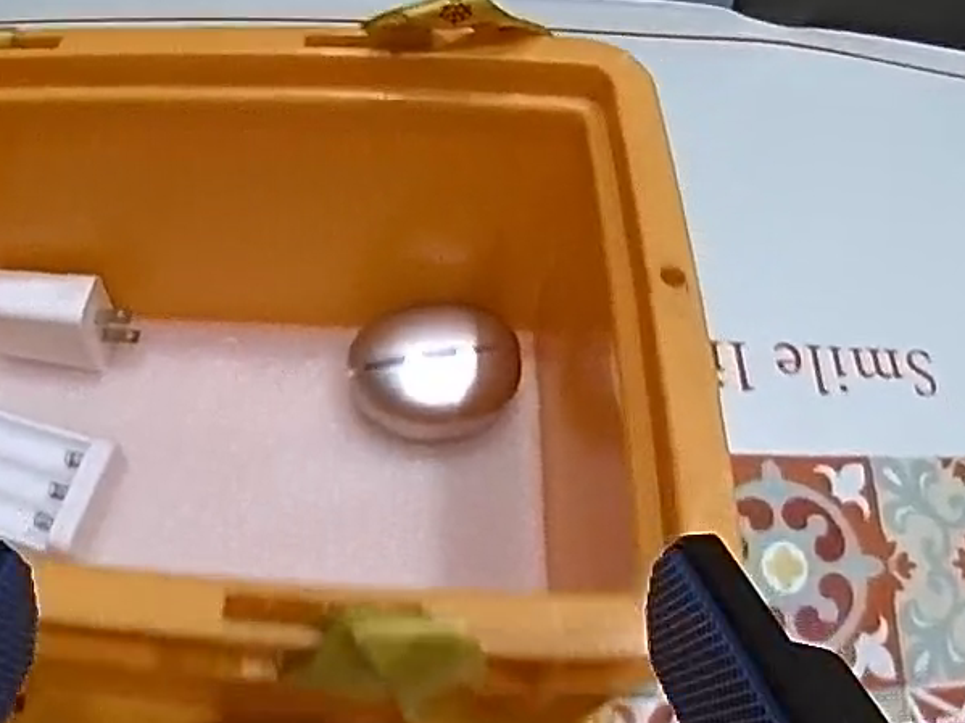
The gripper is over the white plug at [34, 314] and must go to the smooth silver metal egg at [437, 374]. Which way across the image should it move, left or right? Right.
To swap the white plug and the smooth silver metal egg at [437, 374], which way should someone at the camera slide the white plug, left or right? Right.
